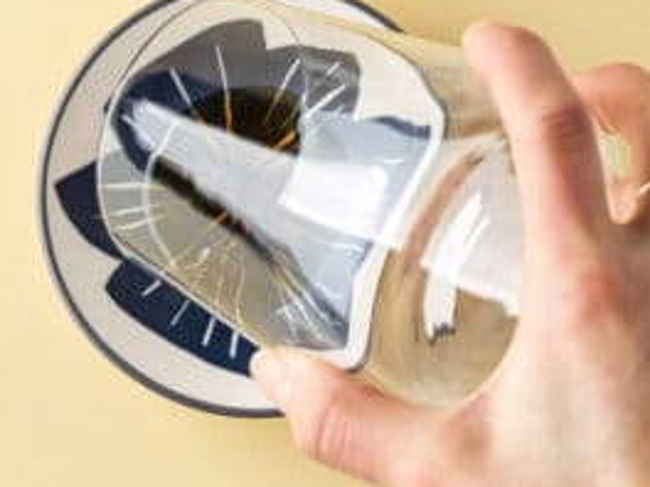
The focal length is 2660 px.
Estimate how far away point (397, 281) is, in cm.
58.0
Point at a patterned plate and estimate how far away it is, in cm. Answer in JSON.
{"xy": [119, 279], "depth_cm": 72.2}
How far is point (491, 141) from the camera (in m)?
0.58
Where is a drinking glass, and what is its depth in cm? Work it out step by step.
Position in the image: (323, 190)
Opposite edges: (131, 67), (515, 318)
Size in the image = √((515 − 131)² + (318 − 67)²) = 459 px
Actual size ≈ 10.4 cm
Distance from the camera = focal length × actual size ÷ size in the image = 2660 × 10.4 ÷ 459 = 60.3 cm
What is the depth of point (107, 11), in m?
0.75
